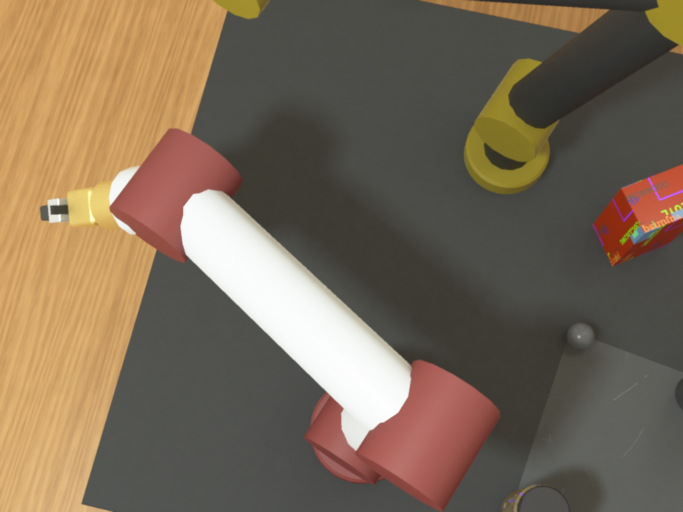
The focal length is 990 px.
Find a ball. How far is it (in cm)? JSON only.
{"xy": [580, 336], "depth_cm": 137.1}
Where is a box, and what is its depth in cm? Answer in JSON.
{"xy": [642, 216], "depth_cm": 129.3}
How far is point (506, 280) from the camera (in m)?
1.431
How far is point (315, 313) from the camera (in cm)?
105.6
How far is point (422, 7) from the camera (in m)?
1.556
